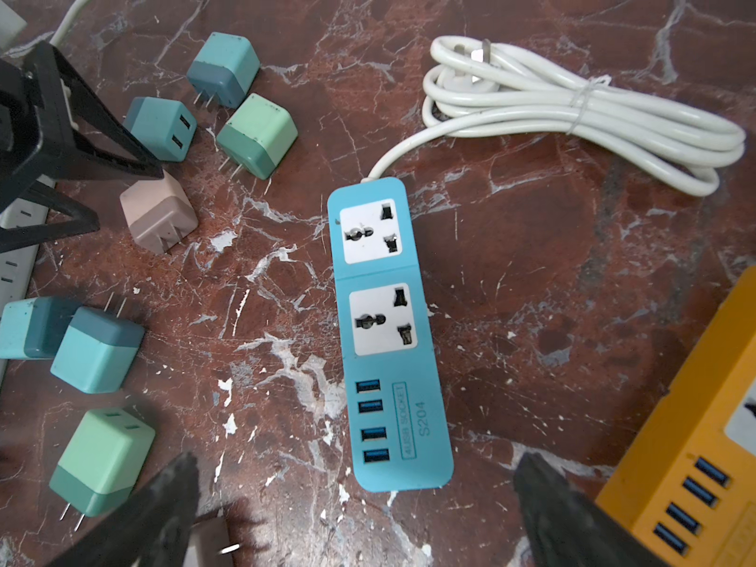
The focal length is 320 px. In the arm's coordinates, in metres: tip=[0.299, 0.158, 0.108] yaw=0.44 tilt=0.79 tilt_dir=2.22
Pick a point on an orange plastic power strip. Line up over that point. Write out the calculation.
Orange plastic power strip: at (722, 442)
Spot straight below the gripper: (384, 437)
Offset right in the image ≈ 0.144 m
Offset up in the image ≈ 0.002 m
Image right, in the arm's axes = (cos(yaw), sin(yaw)) = (cos(0.44), sin(0.44)) = (0.905, 0.426)
Image up, in the arm's axes = (-sin(yaw), cos(yaw)) = (-0.426, 0.905)
Move = offset right × image right + offset up × image up = 0.144 × (0.905, 0.426) + 0.002 × (-0.426, 0.905) = (0.129, 0.063) m
Target = tip + move = (0.299, 0.158) + (0.129, 0.063) = (0.428, 0.221) m
Distance to move = √(0.129² + 0.063²) = 0.144 m
Lined up already (within 0.02 m)? 0.144 ≥ 0.02, so no
